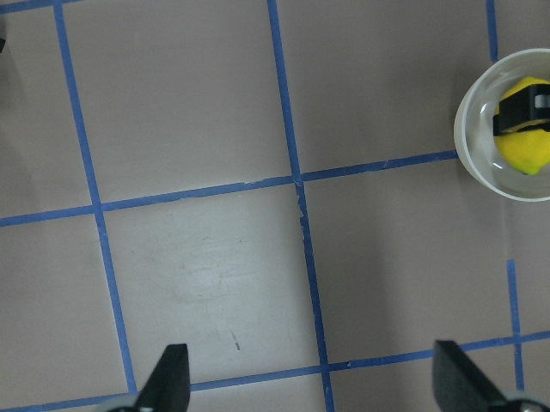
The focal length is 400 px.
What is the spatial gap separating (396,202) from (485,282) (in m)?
0.153

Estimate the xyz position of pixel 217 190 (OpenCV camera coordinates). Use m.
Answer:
(-0.076, -0.016, 0.475)

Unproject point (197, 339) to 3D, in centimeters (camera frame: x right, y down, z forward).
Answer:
(-10.7, 16.9, 50.5)

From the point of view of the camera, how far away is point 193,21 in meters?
0.441

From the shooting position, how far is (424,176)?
472 millimetres

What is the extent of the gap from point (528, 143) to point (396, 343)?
280 mm

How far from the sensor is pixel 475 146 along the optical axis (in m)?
0.464

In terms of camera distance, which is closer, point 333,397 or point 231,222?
point 231,222

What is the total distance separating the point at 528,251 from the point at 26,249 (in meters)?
0.610

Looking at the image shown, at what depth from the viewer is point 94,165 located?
0.468 m

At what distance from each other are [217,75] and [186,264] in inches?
8.92

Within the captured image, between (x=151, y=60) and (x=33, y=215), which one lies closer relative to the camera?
(x=151, y=60)

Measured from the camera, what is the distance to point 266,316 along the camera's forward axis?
1.643ft

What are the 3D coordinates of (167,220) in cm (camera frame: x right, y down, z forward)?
(-13.7, 1.8, 48.0)

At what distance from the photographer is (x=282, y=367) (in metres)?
0.511

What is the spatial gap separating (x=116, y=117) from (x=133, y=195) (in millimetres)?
91

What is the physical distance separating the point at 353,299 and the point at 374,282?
0.109ft

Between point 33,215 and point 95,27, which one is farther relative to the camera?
point 33,215

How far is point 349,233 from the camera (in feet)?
1.587

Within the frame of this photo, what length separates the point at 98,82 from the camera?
452mm

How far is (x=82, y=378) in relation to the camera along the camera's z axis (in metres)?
0.515

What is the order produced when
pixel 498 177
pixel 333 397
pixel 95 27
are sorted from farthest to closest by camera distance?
pixel 333 397 > pixel 498 177 > pixel 95 27

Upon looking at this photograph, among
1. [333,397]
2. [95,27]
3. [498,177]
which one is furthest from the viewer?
[333,397]
